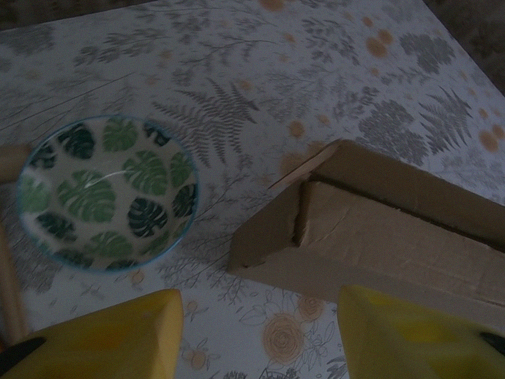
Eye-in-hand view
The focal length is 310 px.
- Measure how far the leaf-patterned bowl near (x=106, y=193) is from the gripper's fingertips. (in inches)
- 8.5 in
